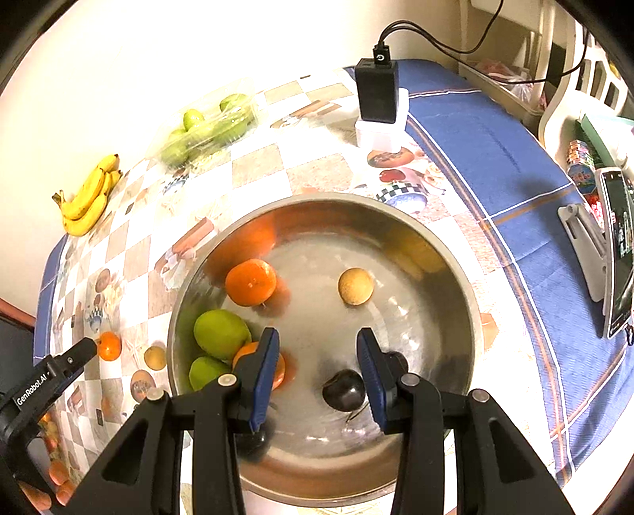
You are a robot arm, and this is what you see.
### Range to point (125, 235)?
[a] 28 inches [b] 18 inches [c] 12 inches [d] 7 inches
[c]

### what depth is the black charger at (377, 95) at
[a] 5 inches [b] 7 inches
[b]

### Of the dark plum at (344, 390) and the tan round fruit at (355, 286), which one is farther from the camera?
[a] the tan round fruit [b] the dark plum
[a]

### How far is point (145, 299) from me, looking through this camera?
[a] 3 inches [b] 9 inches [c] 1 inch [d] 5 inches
[b]

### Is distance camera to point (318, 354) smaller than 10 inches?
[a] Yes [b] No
[a]

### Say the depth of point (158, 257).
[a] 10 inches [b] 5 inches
[a]

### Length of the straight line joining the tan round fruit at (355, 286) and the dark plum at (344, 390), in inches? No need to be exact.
3 inches

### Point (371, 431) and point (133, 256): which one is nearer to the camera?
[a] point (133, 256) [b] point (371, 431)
[b]

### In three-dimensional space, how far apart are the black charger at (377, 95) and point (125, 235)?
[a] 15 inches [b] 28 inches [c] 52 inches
[a]

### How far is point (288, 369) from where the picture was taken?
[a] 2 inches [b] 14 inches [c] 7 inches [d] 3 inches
[c]

